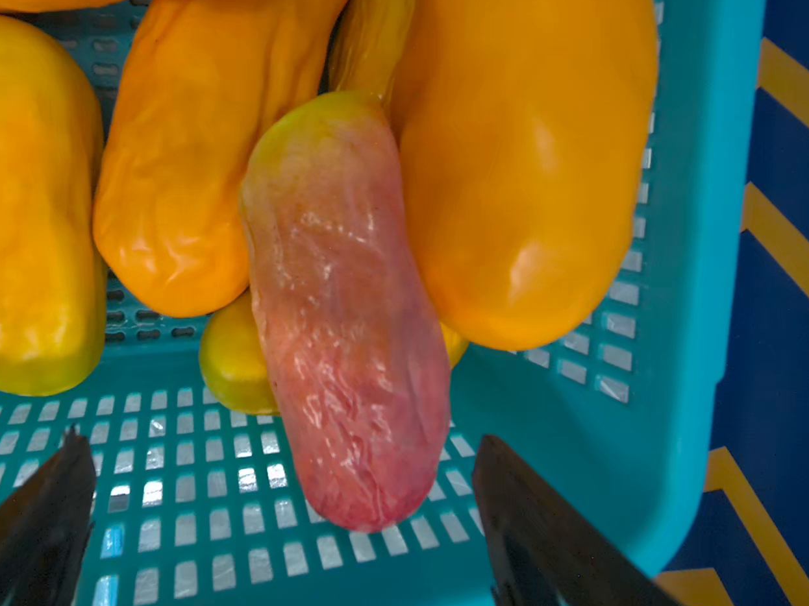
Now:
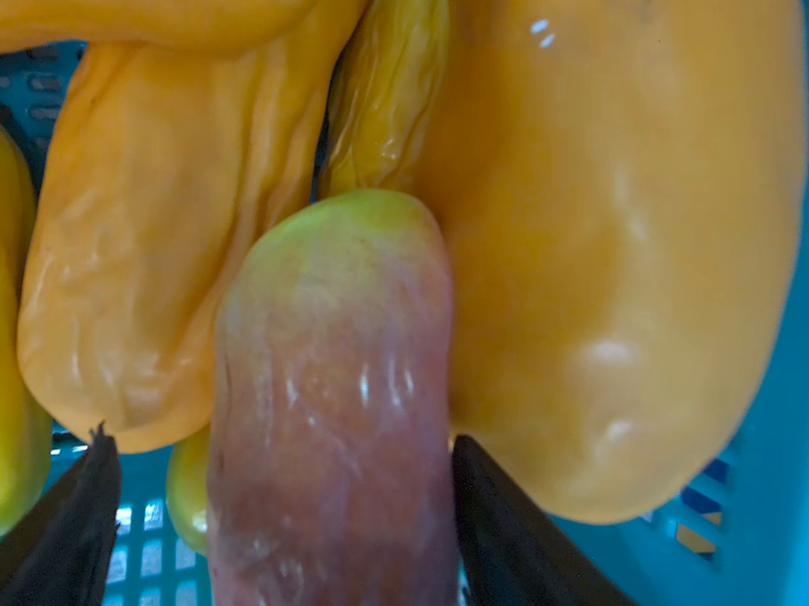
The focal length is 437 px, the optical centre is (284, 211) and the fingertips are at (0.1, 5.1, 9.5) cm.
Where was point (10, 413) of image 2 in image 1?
[86, 277]
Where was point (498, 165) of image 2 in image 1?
[438, 74]
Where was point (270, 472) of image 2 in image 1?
[287, 282]
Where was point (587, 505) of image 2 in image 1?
[512, 318]
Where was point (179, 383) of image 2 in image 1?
[218, 247]
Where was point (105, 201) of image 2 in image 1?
[166, 110]
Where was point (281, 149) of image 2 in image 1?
[292, 81]
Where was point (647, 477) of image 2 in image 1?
[551, 294]
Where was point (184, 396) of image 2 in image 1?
[223, 258]
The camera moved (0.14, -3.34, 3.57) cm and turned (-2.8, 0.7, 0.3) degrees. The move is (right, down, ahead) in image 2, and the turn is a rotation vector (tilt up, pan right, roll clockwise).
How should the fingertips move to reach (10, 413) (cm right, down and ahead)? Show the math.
Same point in image 1: (86, 277)
Lens distortion: small
Without the rotation = (86, 277) rotated by (2.8, -0.7, -0.3) degrees = (81, 257)
Shift in y = 257 - 413 = -156 px
Pixels from centre = 257 - 211 = 46 px
Depth = (focal length * move down - pixels from centre * move ahead) / shift = (437 * (-3.34) - 46 * 3.57) / (-156) = (-1459.58 - 164.22) / (-156) = -1623.8 / (-156) = 10.4 cm
Right of the camera ≈ -6.5 cm
Down from the camera ≈ 4.5 cm
Offset = (right, down, depth) - fingertips = (-6.5, 4.5, 10.4) - (0.1, 5.1, 9.5) = (-6.6, -0.6, 0.9) cm
Would the fingertips close on that exact spot? no
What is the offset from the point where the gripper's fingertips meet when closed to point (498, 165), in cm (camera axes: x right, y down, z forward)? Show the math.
Same point in image 1: (438, 74)
Lens distortion: small, but non-square pixels can throw off triangulation
Estimated depth ≈ 8.1 cm
Right of the camera = (x - centre x) * depth / focal length = (498 - 284) * 8.1 / 437 = 4.0 cm
Down from the camera = (y - centre y) * depth / focal length = (165 - 211) * 8.1 / 437 = -0.9 cm
Offset = (right, down, depth) - fingertips = (4.0, -0.9, 8.1) - (0.1, 5.1, 9.5) = (3.9, -6.0, -1.4) cm
Would the fingertips close on that exact spot? no
